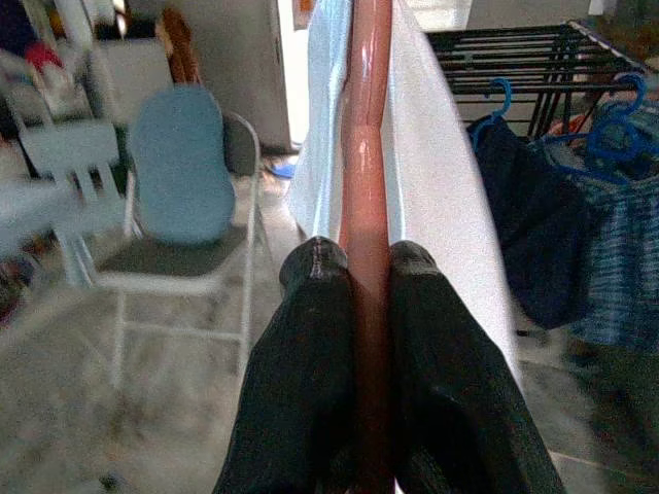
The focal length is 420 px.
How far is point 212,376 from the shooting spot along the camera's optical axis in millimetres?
1168

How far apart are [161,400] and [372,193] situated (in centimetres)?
118.4

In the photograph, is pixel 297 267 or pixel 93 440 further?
pixel 93 440

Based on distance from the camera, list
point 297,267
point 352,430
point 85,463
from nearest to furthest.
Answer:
point 352,430
point 297,267
point 85,463

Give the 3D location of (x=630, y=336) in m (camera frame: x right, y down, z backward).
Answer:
(0.512, 0.159, -0.709)

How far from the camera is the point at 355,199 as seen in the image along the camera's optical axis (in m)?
0.100

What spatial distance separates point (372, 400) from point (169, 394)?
1.199m

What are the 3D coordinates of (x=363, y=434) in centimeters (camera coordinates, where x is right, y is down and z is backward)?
(0.5, 3.1, -6.7)

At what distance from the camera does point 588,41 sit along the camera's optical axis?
3.596ft

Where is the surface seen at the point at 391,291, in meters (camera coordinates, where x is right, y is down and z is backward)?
(0.012, 0.009, -0.080)

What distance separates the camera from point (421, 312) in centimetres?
6.8

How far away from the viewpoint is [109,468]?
3.095ft

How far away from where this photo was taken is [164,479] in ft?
3.026

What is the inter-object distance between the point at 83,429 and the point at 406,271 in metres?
1.234

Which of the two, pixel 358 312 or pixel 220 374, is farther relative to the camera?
pixel 220 374

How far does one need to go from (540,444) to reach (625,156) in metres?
0.829

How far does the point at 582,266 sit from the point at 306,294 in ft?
2.472

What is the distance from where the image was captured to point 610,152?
0.747 meters

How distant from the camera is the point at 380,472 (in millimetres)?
69

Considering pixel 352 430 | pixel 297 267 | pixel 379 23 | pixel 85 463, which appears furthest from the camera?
pixel 85 463

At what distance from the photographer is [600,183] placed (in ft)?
2.339

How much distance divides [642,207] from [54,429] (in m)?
1.365
